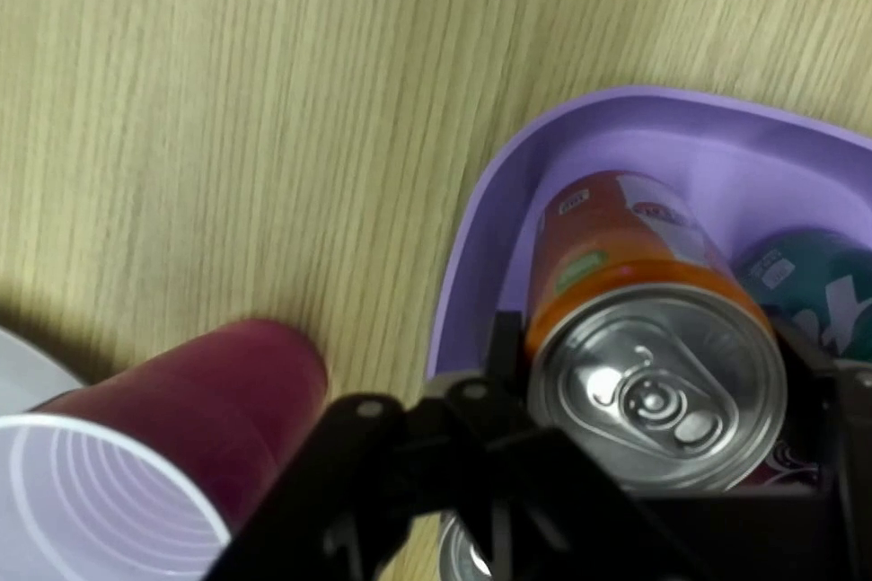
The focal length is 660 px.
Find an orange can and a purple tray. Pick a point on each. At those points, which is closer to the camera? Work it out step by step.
Orange can: at (650, 345), depth ≈ 13.8 cm
Purple tray: at (774, 171), depth ≈ 24.9 cm
Comparison: 13.8 < 24.9
Closer to the camera: orange can
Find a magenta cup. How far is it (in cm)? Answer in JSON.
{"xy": [100, 488], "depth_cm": 21.6}
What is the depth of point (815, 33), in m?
0.236
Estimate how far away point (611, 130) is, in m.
0.248
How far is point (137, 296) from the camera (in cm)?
27.8
